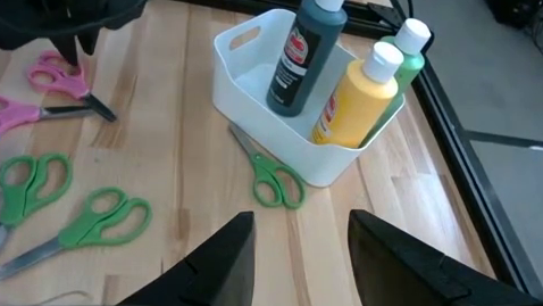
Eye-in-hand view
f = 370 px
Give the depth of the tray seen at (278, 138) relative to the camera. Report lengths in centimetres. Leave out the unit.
39.6
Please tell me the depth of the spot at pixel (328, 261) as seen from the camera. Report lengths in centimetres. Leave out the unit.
36.3
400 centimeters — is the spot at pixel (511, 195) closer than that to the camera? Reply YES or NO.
YES
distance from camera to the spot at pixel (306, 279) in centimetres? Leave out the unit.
34.4
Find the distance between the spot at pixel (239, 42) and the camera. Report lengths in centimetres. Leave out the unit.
51.1
